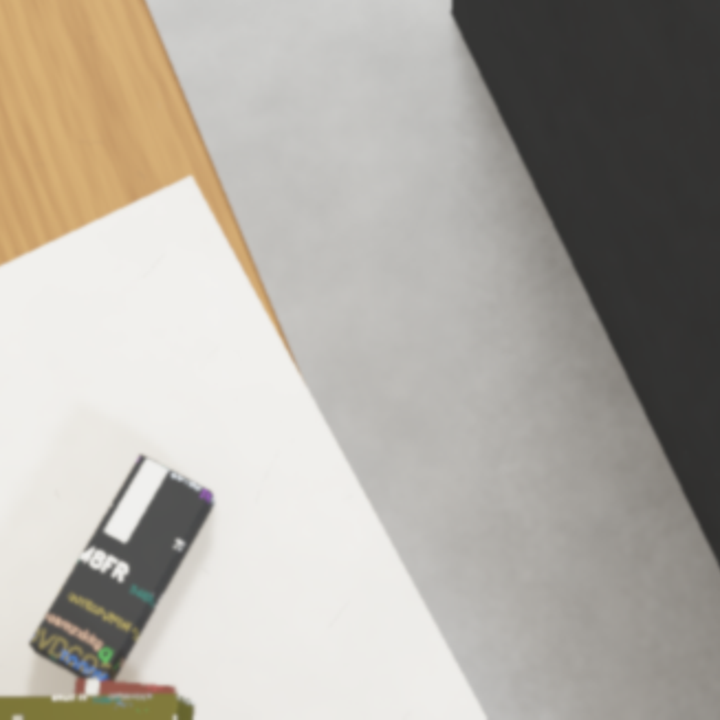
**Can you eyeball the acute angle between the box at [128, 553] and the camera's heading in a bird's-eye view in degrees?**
29

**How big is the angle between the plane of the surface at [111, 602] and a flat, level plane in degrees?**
0

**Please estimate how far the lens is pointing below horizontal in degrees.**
70

